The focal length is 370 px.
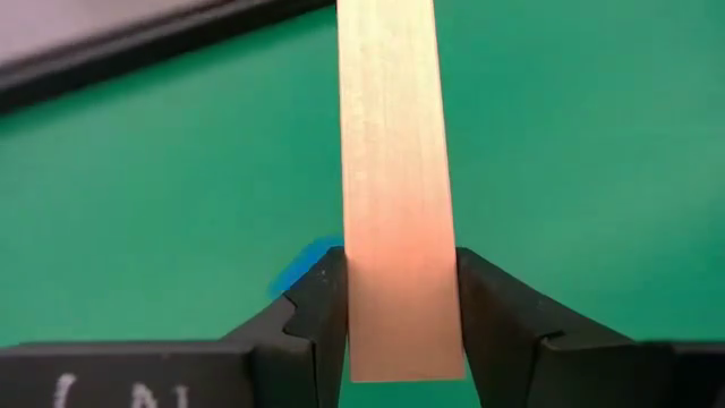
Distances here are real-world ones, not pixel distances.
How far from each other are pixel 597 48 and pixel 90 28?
336 millimetres

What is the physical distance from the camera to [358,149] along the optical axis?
10.9 centimetres

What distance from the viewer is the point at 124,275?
177mm

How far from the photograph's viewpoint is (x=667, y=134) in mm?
218

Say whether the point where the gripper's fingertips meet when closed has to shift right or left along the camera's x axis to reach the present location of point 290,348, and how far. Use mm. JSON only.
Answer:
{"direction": "left", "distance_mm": 21}

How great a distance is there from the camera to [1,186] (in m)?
0.192

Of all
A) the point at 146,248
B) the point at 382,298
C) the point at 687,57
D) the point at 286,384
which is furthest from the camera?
the point at 687,57

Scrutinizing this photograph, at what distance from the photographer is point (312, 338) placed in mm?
61

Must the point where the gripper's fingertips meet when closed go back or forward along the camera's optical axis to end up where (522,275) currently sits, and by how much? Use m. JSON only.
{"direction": "forward", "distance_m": 0.074}

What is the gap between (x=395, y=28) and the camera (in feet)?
0.374

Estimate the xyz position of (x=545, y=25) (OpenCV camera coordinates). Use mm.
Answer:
(123, -125, 249)

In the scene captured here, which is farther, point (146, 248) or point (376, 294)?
point (146, 248)

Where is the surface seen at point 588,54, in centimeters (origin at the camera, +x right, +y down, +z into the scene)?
(14.7, -10.1, 24.0)

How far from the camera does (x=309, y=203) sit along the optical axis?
19.5 centimetres

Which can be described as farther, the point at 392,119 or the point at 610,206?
the point at 610,206

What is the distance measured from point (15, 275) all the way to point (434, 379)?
0.203m

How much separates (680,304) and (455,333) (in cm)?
15.6

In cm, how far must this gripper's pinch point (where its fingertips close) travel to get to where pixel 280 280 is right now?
8.7

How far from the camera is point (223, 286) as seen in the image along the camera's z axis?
0.581 ft

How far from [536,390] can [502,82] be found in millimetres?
210

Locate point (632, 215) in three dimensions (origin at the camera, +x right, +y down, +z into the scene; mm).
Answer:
(145, 5, 197)

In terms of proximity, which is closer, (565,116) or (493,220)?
(493,220)

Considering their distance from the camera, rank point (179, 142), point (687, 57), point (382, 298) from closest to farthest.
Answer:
point (382, 298)
point (179, 142)
point (687, 57)

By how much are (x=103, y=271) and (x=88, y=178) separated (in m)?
0.055

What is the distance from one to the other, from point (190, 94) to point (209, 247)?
0.098 m

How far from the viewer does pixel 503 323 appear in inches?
2.79

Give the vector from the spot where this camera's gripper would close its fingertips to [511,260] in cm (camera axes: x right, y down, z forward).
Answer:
(6.4, 0.8, 7.7)
